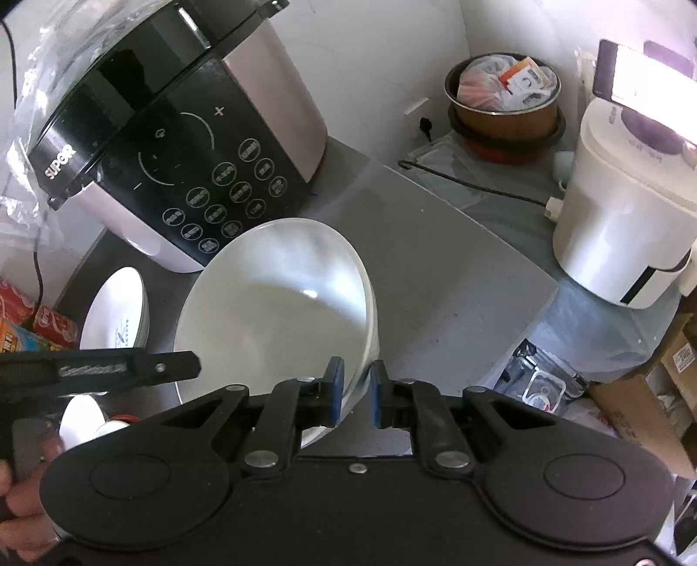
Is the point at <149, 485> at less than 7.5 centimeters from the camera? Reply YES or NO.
YES.
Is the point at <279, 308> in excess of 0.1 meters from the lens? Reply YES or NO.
YES.
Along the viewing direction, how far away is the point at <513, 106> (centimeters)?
~46.3 centimeters.
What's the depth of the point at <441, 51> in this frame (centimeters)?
~62.9 centimeters.
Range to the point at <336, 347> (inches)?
~7.3 inches.
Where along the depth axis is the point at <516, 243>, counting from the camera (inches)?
~19.6 inches.
